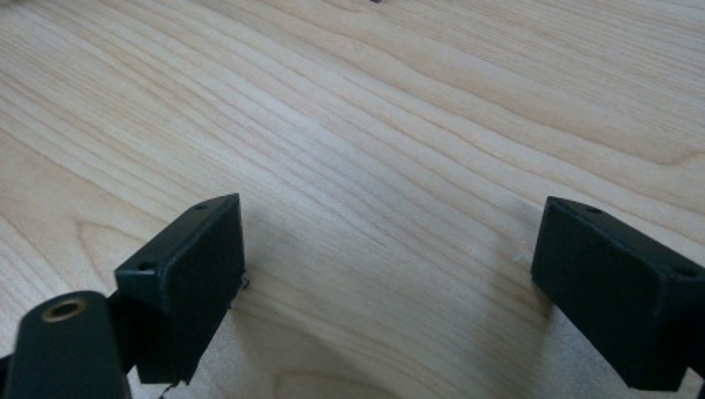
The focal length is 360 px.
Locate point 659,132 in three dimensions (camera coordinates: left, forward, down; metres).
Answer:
(-0.106, 0.124, -0.023)

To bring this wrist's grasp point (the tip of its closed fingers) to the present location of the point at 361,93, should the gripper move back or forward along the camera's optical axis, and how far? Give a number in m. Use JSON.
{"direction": "forward", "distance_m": 0.020}

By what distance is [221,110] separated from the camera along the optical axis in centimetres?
12.9

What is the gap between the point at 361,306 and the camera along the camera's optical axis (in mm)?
97

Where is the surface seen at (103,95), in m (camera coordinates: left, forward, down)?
(0.092, 0.133, -0.038)

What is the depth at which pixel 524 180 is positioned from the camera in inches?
4.52

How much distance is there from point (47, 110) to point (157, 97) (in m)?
0.04

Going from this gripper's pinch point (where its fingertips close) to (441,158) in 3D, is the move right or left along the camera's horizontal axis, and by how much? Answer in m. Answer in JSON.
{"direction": "right", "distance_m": 0.021}

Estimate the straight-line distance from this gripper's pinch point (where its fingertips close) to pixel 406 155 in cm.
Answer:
2.4

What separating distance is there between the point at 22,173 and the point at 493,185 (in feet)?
0.50

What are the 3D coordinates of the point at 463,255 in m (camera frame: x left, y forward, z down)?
(-0.032, 0.103, 0.016)

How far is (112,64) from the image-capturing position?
14.0 cm

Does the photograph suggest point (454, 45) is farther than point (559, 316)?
Yes

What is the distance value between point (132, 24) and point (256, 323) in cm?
13.8

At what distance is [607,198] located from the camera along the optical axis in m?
0.11

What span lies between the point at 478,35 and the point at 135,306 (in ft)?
0.49

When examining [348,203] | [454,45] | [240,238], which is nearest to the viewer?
[240,238]

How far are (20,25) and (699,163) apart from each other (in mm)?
262

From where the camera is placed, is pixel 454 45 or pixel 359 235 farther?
pixel 454 45

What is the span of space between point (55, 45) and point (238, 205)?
0.13 meters

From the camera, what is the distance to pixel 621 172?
116 mm

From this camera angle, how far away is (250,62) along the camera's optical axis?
0.460 ft

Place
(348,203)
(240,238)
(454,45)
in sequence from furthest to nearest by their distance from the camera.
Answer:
(454,45)
(348,203)
(240,238)

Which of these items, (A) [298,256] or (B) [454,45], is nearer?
(A) [298,256]

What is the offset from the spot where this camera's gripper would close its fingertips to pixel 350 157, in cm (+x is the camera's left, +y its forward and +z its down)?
(0.9, 0.7, -2.0)

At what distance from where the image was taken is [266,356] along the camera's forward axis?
3.61 inches

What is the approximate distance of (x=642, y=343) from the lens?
61mm
